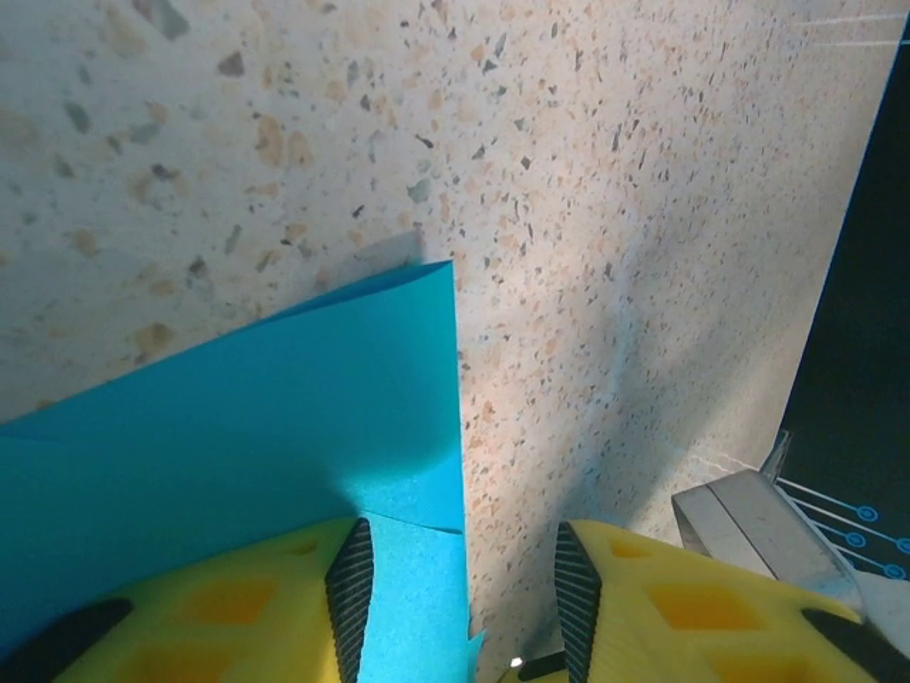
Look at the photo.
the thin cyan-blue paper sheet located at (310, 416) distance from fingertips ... 35 mm
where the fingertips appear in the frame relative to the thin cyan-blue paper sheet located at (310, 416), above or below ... below
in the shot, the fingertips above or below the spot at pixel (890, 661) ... above
